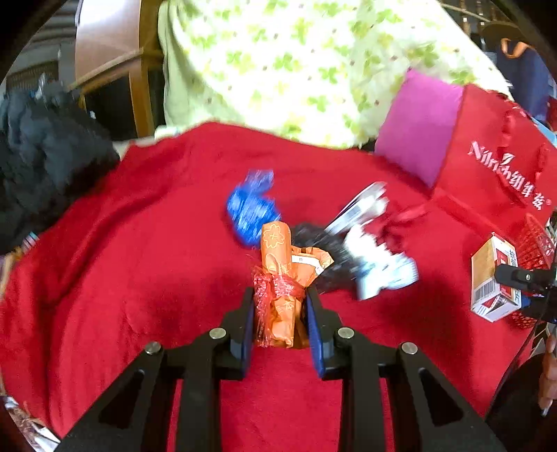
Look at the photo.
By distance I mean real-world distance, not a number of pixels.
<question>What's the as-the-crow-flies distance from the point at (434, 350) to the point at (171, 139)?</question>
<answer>about 695mm</answer>
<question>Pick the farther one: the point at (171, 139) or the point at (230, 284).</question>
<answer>the point at (171, 139)</answer>
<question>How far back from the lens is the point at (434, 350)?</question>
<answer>about 182mm</answer>
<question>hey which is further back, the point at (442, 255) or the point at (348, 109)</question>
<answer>the point at (348, 109)</answer>
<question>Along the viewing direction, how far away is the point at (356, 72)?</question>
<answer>about 675mm</answer>
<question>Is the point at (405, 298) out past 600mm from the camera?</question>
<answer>no</answer>
